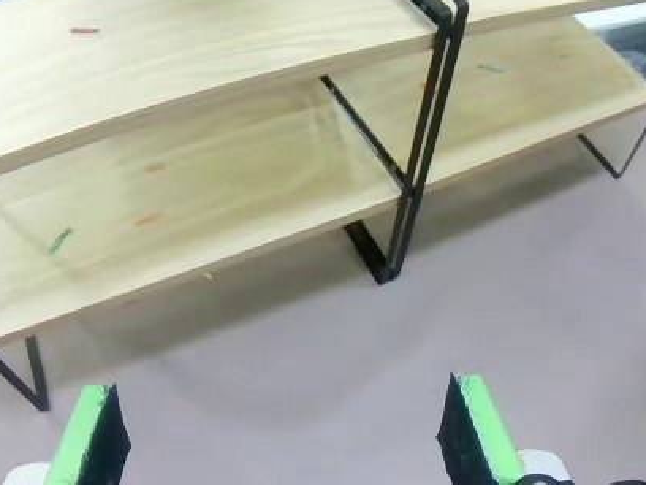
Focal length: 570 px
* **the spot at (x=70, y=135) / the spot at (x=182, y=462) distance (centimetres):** 36
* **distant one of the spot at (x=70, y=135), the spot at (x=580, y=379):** spot at (x=580, y=379)
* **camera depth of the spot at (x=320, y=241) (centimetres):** 68
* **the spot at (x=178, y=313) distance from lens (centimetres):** 62
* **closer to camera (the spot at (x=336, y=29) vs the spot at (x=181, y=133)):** spot at (x=336, y=29)
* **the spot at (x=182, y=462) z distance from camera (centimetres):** 53
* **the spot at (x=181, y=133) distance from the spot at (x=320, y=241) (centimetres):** 22
